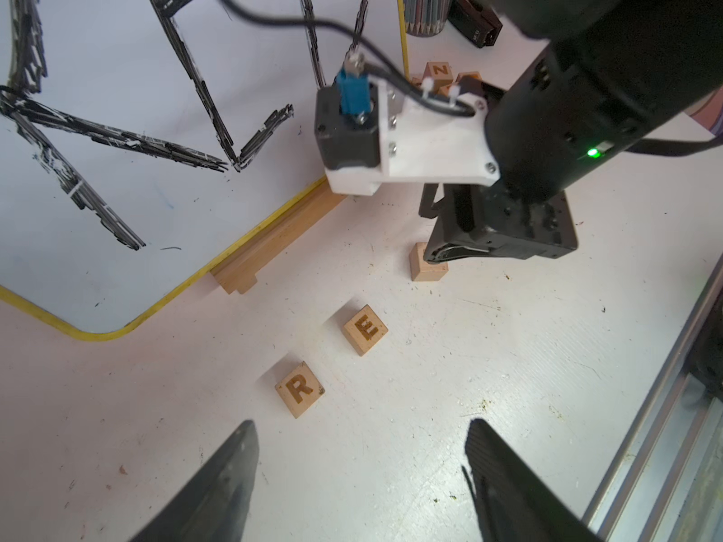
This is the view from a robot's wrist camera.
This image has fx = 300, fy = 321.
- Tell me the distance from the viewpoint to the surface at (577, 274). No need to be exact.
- 348 mm
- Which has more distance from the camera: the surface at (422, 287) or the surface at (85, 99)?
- the surface at (422, 287)
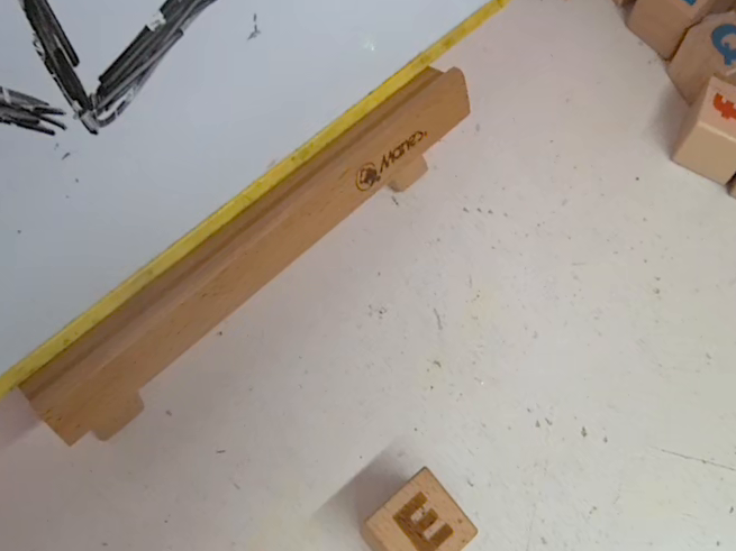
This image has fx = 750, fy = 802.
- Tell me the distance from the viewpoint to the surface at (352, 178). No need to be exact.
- 286 mm
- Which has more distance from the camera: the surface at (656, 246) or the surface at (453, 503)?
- the surface at (656, 246)
